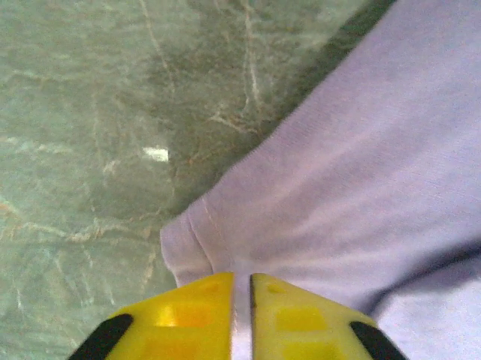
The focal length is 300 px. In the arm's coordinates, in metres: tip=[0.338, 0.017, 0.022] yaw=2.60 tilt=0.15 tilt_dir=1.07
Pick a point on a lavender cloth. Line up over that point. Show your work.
Lavender cloth: at (358, 198)
Where the gripper would land: (240, 278)
Error right in the image ≈ 0.032 m
Error up in the image ≈ 0.033 m
Image right, in the arm's axes = (cos(yaw), sin(yaw)) = (cos(2.60), sin(2.60)) = (-0.857, 0.516)
Image up, in the arm's axes = (-sin(yaw), cos(yaw)) = (-0.516, -0.857)
Move = error right · image right + error up · image up = 0.032 · (-0.857, 0.516) + 0.033 · (-0.516, -0.857) = (-0.044, -0.012) m
Target = tip + move = (0.338, 0.017) + (-0.044, -0.012) = (0.294, 0.005) m
Distance to move = √((-0.044)² + (-0.012)²) = 0.046 m
Already lined up (within 0.02 m)? 0.046 ≥ 0.02, so no
